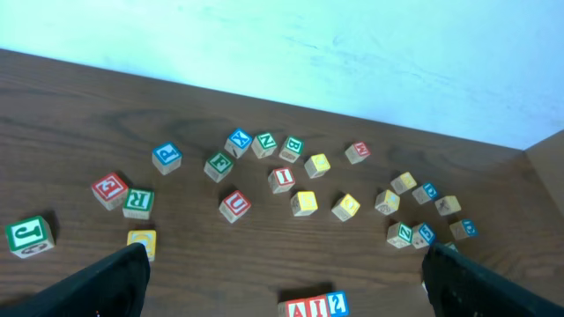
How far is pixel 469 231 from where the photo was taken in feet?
1.824

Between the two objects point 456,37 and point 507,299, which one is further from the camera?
point 456,37

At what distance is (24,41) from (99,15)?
0.132m

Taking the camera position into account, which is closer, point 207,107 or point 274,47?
point 274,47

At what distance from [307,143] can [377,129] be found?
0.204 meters

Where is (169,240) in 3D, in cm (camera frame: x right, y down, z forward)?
(-15.1, 10.8, 37.5)

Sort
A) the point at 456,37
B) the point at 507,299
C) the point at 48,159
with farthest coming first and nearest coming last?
the point at 456,37 > the point at 48,159 > the point at 507,299

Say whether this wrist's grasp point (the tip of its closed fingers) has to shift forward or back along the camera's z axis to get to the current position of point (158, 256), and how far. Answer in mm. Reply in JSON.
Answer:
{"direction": "forward", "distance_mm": 266}

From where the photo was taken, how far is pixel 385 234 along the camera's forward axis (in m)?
0.514

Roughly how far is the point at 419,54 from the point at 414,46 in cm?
2.5

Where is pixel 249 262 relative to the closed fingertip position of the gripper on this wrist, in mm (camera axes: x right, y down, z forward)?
(-47, 112, 305)

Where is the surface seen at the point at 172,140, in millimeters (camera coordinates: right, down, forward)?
(-175, -29, 449)

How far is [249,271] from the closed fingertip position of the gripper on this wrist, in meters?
0.326

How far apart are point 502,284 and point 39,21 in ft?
1.835

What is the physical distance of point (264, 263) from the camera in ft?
1.338

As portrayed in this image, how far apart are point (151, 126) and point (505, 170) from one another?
35.00 inches

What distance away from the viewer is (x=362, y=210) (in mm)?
520

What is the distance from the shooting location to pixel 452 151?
28.60 inches

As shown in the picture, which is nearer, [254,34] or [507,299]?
[507,299]

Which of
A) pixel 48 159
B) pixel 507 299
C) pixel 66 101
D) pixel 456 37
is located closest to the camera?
pixel 507 299

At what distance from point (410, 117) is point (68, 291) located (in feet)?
2.331

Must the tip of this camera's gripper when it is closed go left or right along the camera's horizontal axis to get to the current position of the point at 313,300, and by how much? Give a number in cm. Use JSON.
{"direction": "right", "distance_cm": 4.0}

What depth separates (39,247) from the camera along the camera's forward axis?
1.013ft

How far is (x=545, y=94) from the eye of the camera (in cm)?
64.5

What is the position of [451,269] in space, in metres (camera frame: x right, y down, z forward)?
(0.046, 0.030, 0.077)

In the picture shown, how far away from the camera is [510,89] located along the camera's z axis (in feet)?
2.025

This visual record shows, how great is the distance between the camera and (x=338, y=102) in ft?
1.970
